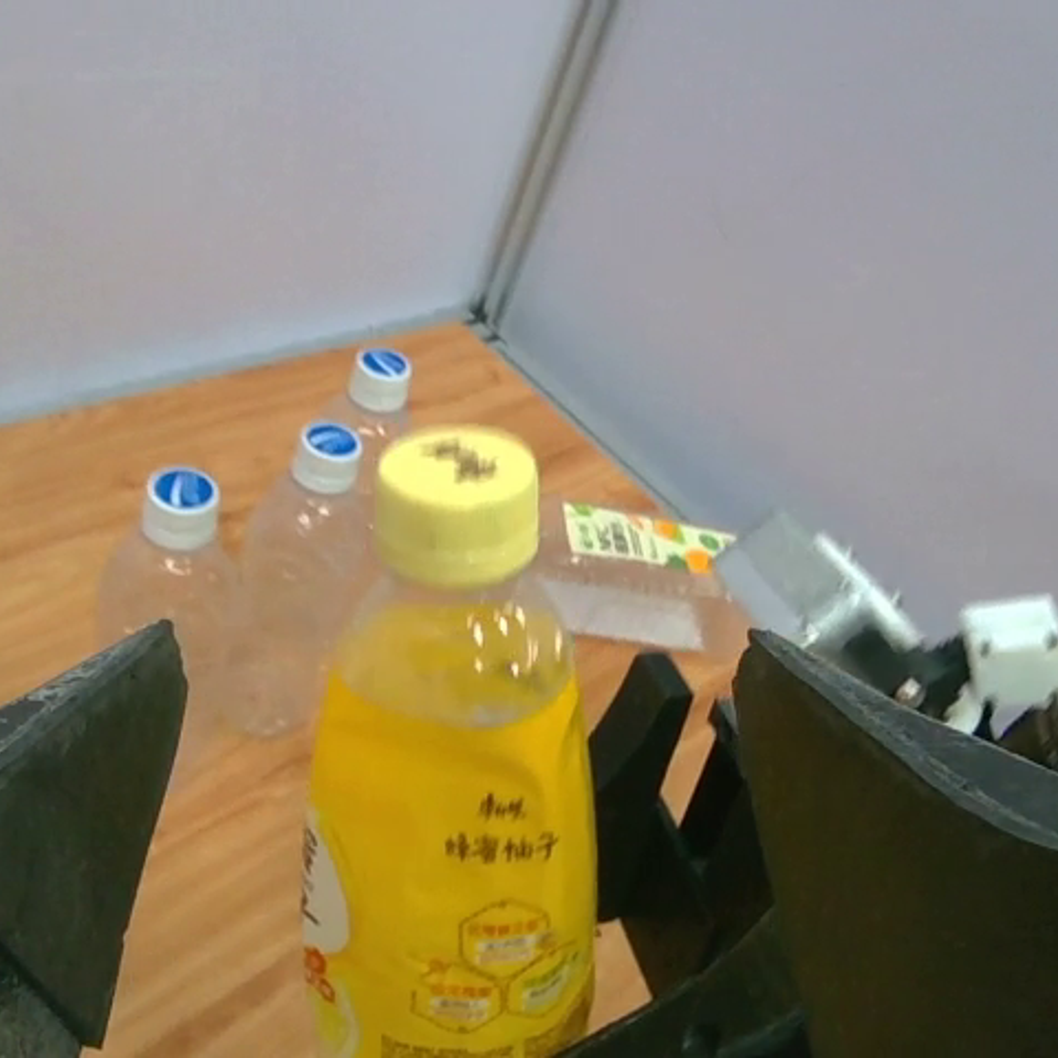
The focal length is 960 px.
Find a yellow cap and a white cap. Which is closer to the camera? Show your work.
Yellow cap: pixel (455, 490), depth ~ 16.8 cm
White cap: pixel (181, 490), depth ~ 39.8 cm
Comparison: 16.8 < 39.8
Closer: yellow cap
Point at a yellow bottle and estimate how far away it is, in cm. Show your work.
Pixel: (448, 838)
Edge pixels: (316, 742), (585, 742)
Size in pixels = 585 - 316 = 269 px
Real size ~ 5.6 cm
Depth = focal length * real size / size in pixels = 960 * 5.6 / 269 = 20.0 cm
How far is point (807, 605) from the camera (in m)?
0.217
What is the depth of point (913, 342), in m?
0.729
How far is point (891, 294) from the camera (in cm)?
72.9
